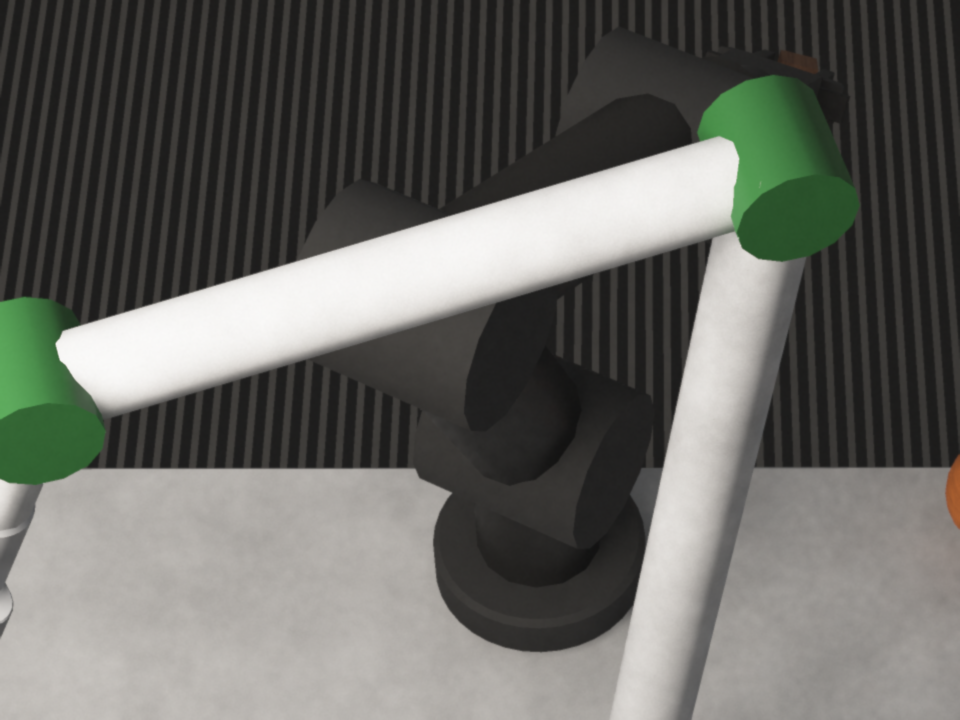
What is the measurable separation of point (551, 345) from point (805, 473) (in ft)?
4.215

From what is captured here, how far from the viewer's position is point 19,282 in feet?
11.636

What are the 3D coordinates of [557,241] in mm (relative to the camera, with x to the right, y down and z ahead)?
(33, -50, 1423)

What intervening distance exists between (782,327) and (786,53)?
0.764m

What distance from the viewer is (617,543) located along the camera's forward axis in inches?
83.51

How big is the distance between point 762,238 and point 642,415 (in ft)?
1.990

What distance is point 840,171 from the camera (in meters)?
1.421

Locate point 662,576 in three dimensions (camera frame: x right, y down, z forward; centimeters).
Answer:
(8.9, 10.5, 164.7)

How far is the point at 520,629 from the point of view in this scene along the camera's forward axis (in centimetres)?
209.2

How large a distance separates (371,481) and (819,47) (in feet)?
5.325

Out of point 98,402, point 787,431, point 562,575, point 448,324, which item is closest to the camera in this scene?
point 98,402

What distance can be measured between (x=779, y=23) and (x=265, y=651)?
1761 millimetres

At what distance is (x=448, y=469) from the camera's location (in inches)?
79.73

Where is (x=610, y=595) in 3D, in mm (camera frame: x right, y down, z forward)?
(81, 146, 2098)

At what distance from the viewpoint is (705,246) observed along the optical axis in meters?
3.539

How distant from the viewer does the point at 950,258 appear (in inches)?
138.39

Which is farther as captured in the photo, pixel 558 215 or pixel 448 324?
pixel 448 324

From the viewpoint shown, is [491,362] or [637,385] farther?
[637,385]

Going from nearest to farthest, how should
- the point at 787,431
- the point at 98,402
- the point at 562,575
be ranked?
the point at 98,402 < the point at 562,575 < the point at 787,431

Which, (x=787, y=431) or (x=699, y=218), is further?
(x=787, y=431)

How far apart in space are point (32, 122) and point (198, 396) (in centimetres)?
43.1

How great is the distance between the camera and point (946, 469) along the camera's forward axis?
2189mm

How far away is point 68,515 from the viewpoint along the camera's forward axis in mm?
2195
